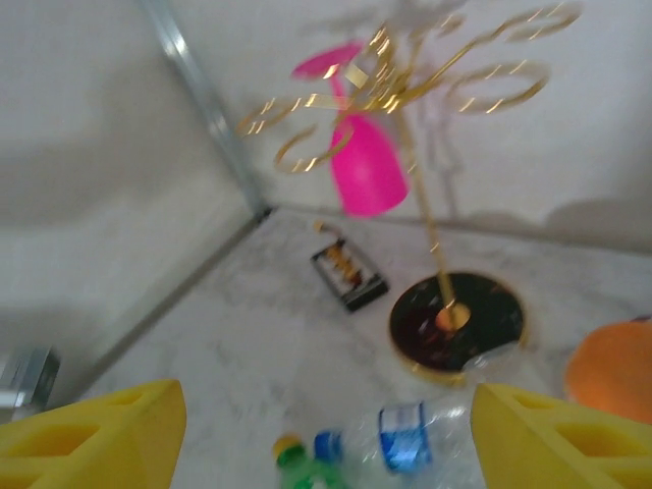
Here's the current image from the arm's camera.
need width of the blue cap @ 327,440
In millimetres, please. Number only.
26
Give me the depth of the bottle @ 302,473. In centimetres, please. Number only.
34.3
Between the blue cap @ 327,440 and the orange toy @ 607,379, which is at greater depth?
blue cap
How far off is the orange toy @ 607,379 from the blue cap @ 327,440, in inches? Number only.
9.4
